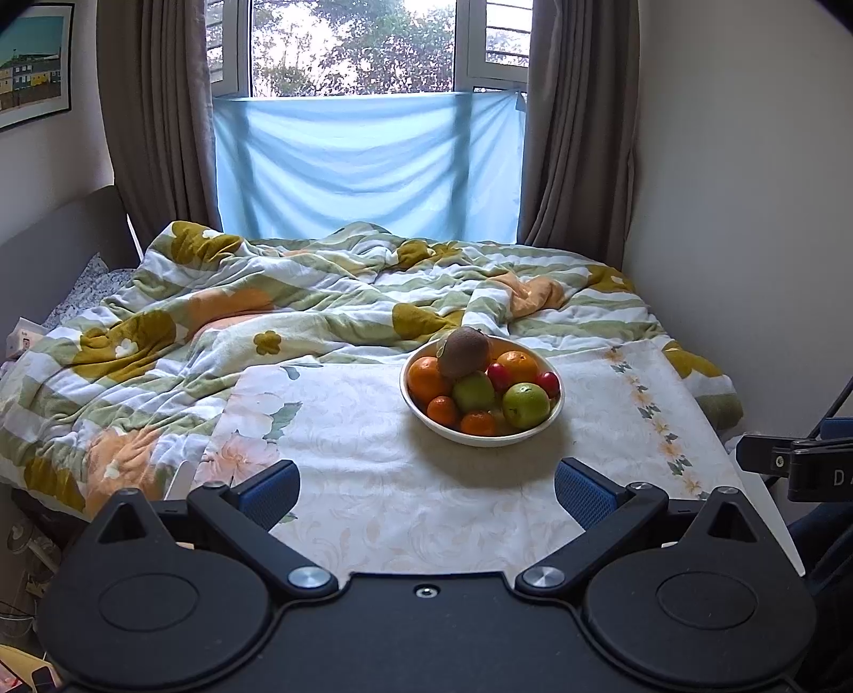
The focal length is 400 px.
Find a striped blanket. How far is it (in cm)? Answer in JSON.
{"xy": [122, 395], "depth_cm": 71.2}
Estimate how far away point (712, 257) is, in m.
0.893
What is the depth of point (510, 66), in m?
1.212
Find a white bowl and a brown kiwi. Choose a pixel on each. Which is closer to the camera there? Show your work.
White bowl: pixel (425, 349), depth ≈ 51.1 cm
Brown kiwi: pixel (463, 352), depth ≈ 42.6 cm
Comparison: 42.6 < 51.1
Closer to the camera: brown kiwi
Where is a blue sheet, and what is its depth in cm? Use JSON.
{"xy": [413, 164], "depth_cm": 145.3}
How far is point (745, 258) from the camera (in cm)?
75.8
